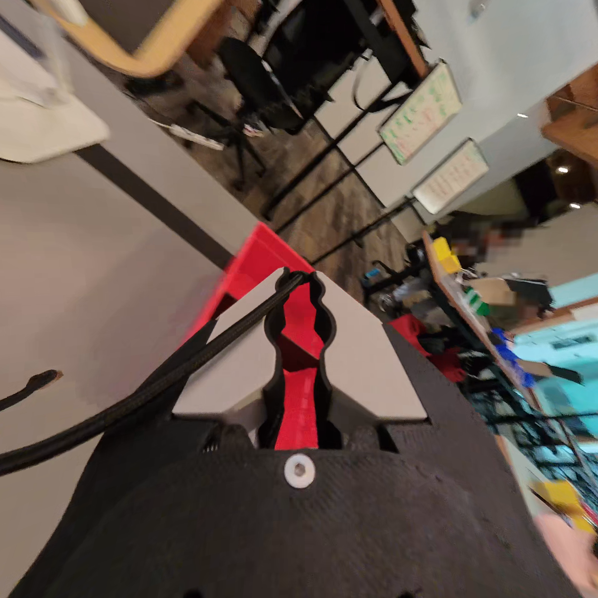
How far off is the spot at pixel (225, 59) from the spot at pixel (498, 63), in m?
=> 3.74 metres
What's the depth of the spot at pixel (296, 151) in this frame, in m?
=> 2.88 metres
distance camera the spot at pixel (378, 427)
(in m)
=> 0.06 metres
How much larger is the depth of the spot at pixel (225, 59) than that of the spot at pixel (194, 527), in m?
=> 1.26 metres
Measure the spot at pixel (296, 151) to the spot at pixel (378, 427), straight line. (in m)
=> 3.30 metres
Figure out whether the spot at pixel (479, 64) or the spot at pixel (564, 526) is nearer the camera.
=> The spot at pixel (564, 526)
